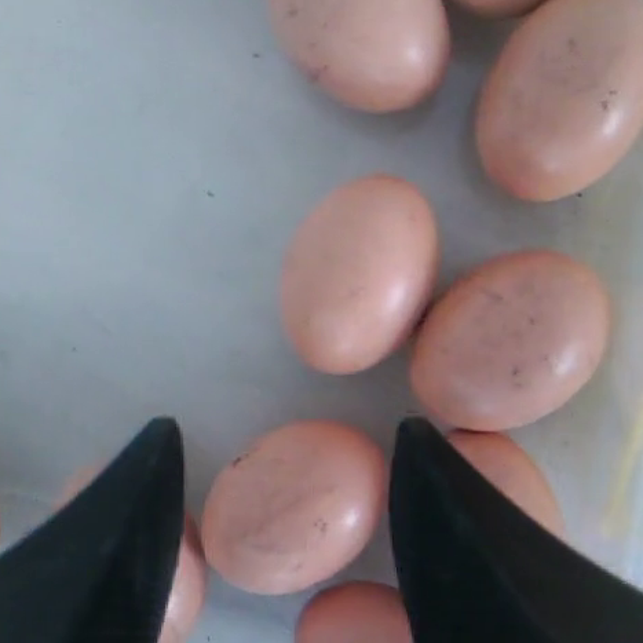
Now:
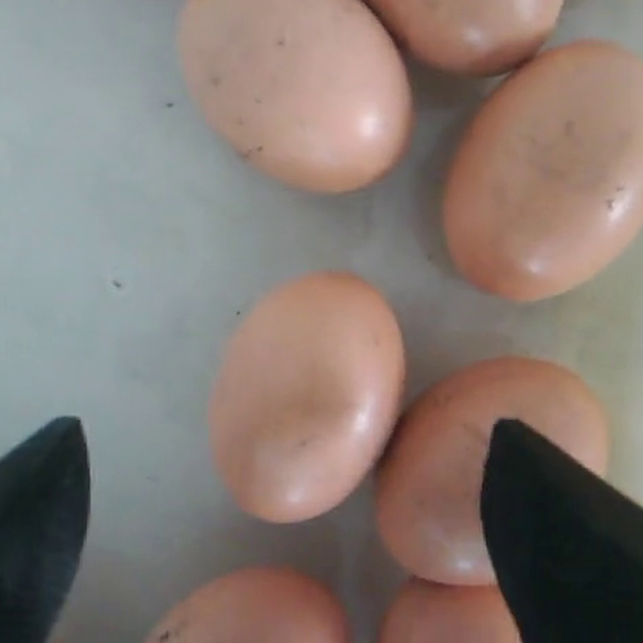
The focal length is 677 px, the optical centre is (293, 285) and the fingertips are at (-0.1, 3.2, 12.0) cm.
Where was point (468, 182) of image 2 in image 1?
[493, 97]
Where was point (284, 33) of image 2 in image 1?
out of view
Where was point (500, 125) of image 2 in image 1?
[519, 49]
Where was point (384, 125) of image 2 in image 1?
[426, 52]
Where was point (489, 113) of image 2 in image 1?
[512, 43]
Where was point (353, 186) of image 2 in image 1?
[399, 106]
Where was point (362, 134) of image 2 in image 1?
[408, 57]
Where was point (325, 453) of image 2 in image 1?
[371, 313]
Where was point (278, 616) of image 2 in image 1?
[329, 450]
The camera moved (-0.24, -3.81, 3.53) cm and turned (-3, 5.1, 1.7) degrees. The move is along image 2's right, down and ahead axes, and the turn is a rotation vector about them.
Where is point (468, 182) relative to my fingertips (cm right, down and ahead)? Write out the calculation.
In image 1: (493, 97)
Lens distortion: small
Corrected for the turn = (493, 97) rotated by (3, -5.1, -1.7) degrees = (426, 58)
Disparity in y = 58 - 182 = -124 px
Pixels from centre = 58 - 285 = -227 px
Depth = (focal length · move down - pixels from centre · move ahead) / disparity = (677 · (-3.81) - (-227) · 3.53) / (-124) = (-2579.37 - (-801.31)) / (-124) = -1778.06 / (-124) = 14.3 cm
Right of the camera = (x - centre x) · depth / focal length = (468 - 293) · 14.3 / 677 = 3.7 cm
Down from the camera = (y - centre y) · depth / focal length = (182 - 285) · 14.3 / 677 = -2.2 cm
From the fingertips = (right, down, depth) - fingertips = (3.7, -2.2, 14.3) - (-0.1, 3.2, 12.0) = (3.8, -5.4, 2.3) cm
Between the fingers? no
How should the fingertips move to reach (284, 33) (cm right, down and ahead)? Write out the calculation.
In image 1: out of view, so can't triangulate
Estimated depth ≈ 13.4 cm
Right of the camera = (x - centre x) · depth / focal length = (284 - 293) · 13.4 / 677 = -0.2 cm
Down from the camera = (y - centre y) · depth / focal length = (33 - 285) · 13.4 / 677 = -5.0 cm
From the fingertips = (right, down, depth) - fingertips = (-0.2, -5.0, 13.4) - (-0.1, 3.2, 12.0) = (-0.1, -8.2, 1.4) cm
Between the fingers? no
